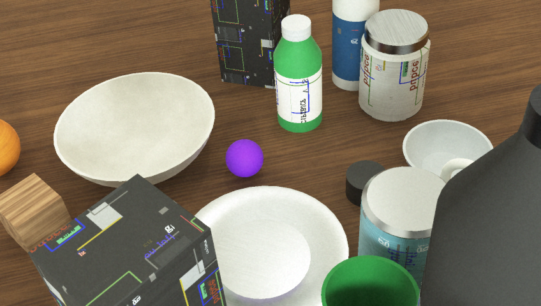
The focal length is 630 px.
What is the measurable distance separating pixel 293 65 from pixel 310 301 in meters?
0.241

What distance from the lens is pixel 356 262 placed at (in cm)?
47.0

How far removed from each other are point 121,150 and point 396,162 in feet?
0.990

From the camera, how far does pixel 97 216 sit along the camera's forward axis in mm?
366

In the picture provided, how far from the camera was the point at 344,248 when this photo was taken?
1.893 feet

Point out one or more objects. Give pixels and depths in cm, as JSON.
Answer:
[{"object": "bowl", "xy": [134, 128], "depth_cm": 72.5}, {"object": "jar", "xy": [393, 64], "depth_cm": 64.9}, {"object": "ball", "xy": [244, 158], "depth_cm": 63.9}]

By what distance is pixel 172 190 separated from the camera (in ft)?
2.167

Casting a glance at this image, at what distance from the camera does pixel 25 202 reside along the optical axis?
0.595 meters

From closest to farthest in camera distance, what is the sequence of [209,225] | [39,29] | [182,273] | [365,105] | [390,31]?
1. [182,273]
2. [209,225]
3. [390,31]
4. [365,105]
5. [39,29]

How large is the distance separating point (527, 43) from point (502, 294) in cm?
59.1

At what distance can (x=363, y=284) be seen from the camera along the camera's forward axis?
1.597ft

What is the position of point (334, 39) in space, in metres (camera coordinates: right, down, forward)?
(0.073, -0.130, 0.722)

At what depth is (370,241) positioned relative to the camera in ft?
1.635

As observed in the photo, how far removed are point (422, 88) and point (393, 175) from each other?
0.217m

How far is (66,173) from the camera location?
27.10 inches

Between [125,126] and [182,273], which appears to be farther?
[125,126]

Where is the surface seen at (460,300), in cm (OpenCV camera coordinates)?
(9.5, 7.4, 31.6)

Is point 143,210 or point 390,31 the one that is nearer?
point 143,210
